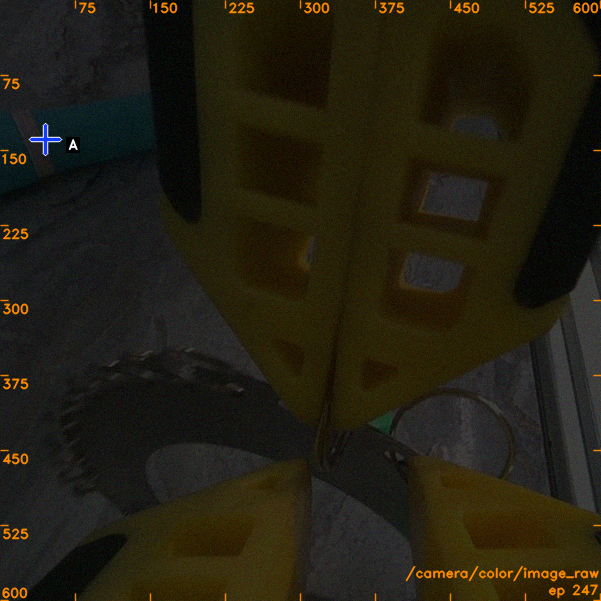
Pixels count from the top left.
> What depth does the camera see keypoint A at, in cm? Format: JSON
{"result_cm": 27.1}
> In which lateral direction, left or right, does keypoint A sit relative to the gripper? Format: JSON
{"result": "left"}
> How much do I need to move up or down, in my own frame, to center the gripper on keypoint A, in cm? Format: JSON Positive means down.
{"down_cm": -3.6}
